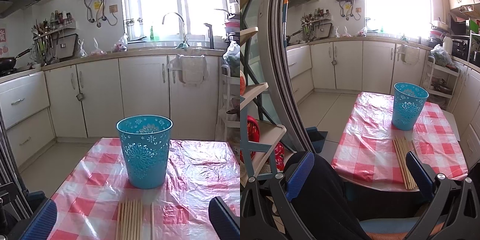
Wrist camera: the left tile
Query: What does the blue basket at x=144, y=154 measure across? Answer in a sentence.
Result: The real width of the blue basket at x=144, y=154 is roughly 11.1cm.
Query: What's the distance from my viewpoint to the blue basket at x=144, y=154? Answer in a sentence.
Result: The z-distance from the camera to the blue basket at x=144, y=154 is 41.3cm.
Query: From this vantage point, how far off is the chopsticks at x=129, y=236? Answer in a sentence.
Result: The chopsticks at x=129, y=236 has a depth from the camera of 33.5cm.
